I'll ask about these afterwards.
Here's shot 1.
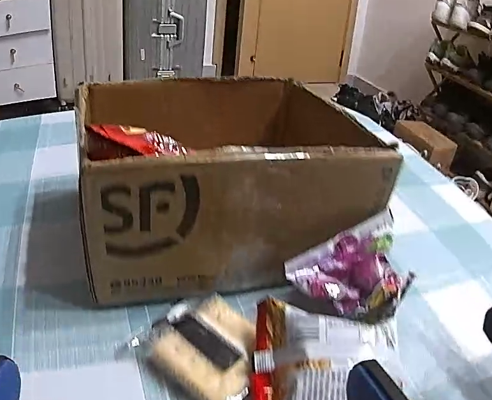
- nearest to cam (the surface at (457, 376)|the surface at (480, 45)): surface at (457, 376)
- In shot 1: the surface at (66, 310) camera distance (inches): 11.0
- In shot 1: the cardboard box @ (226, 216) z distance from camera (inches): 10.7
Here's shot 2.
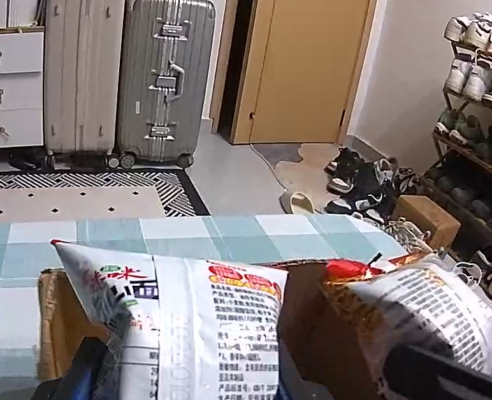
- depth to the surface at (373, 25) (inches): 100.9
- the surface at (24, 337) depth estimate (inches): 12.6
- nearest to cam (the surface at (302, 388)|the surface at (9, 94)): surface at (302, 388)
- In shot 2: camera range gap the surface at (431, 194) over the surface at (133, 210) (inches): 15.7
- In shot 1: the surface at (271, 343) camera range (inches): 9.2
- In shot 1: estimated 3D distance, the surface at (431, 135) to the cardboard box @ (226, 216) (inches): 74.5
